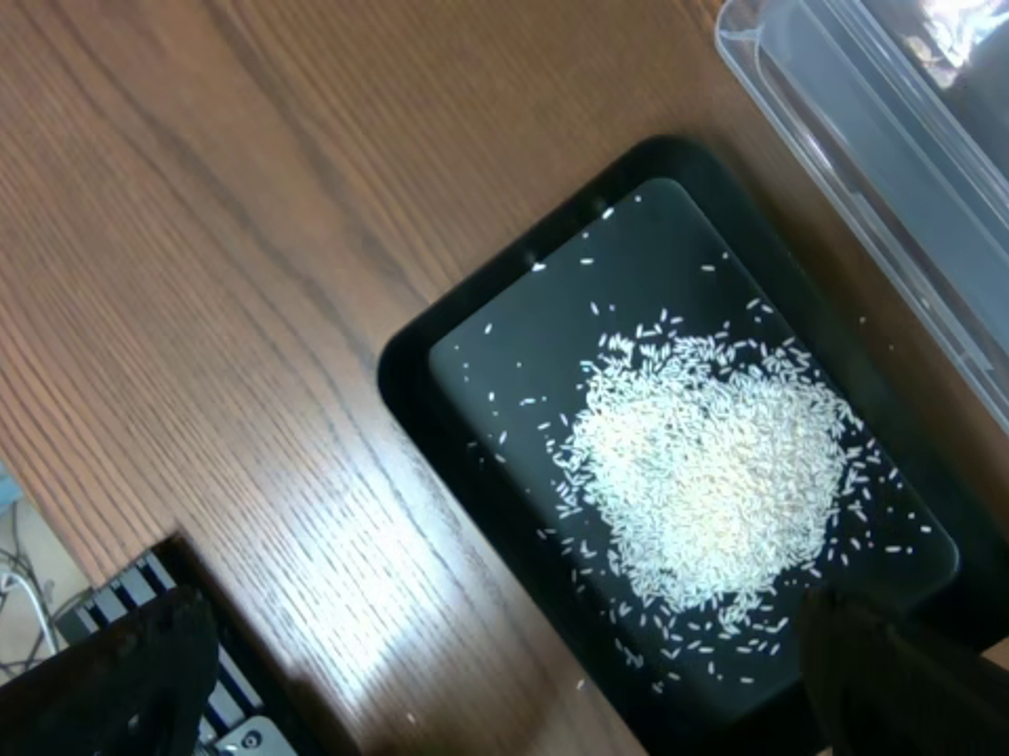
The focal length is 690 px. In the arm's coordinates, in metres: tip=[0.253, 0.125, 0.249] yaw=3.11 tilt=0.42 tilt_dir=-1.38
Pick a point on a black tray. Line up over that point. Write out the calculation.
Black tray: at (656, 242)
Where the gripper would land: (546, 424)
Offset right in the image ≈ 0.054 m
Offset up in the image ≈ 0.093 m
Image right, in the arm's axes = (cos(yaw), sin(yaw)) = (cos(3.11), sin(3.11)) = (-1.000, 0.032)
Image up, in the arm's axes = (-sin(yaw), cos(yaw)) = (-0.032, -1.000)
Move = offset right * image right + offset up * image up = 0.054 * (-1.000, 0.032) + 0.093 * (-0.032, -1.000) = (-0.057, -0.091) m
Target = tip + move = (0.253, 0.125) + (-0.057, -0.091) = (0.196, 0.034) m
Length of the move = sqrt((-0.057)^2 + (-0.091)^2) = 0.107 m
Already lined up (within 0.02 m)? 0.107 >= 0.02, so no
